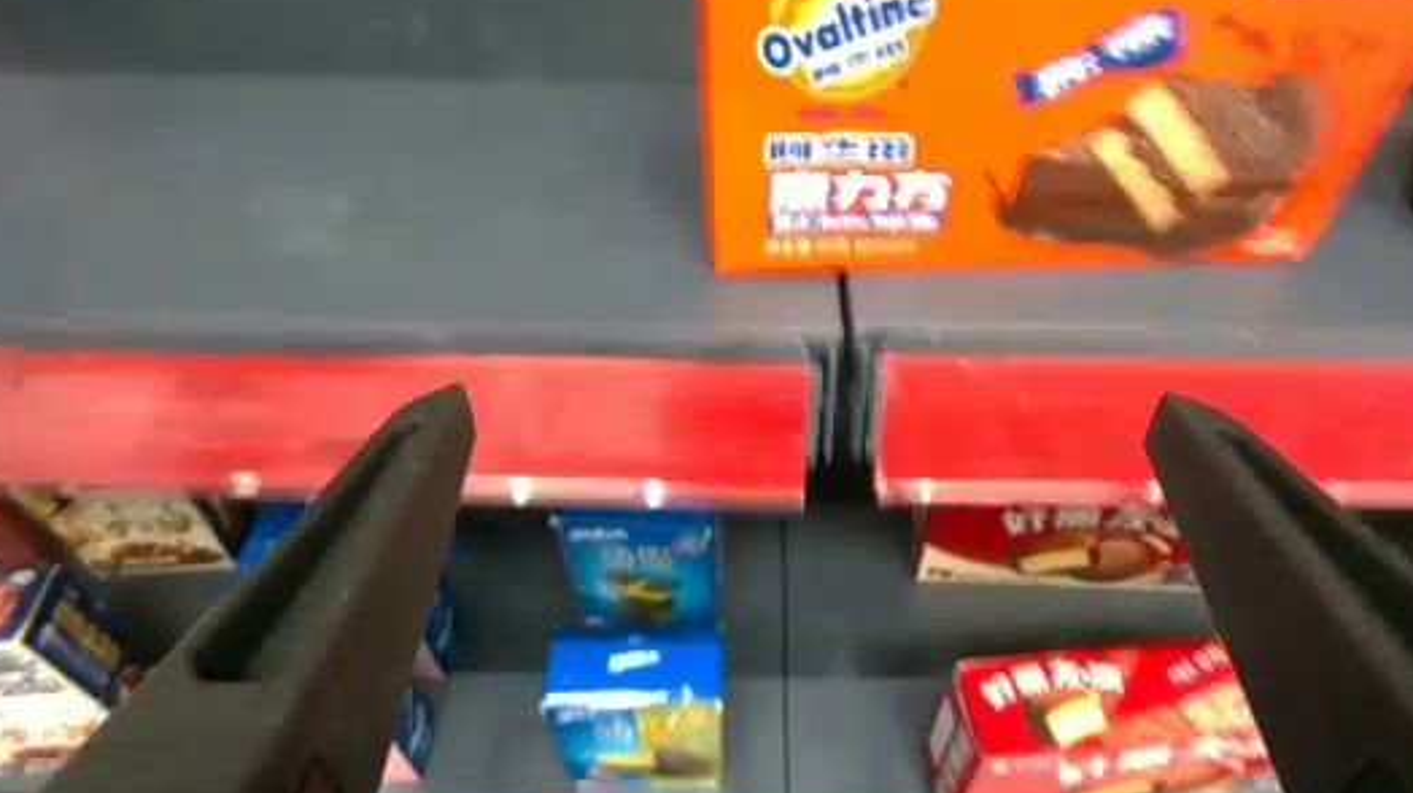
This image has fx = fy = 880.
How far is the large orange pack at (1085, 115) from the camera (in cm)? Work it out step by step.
Physical size ≈ 17.3 cm
Edges: (707, 115), (1387, 115)
Size in pixels = 1387 - 707 = 680 px
Distance from the camera = focal length × physical size / size in pixels = 880 × 17.3 / 680 = 22.4 cm
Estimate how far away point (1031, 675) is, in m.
0.493
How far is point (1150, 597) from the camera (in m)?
0.644
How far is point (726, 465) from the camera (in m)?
0.249
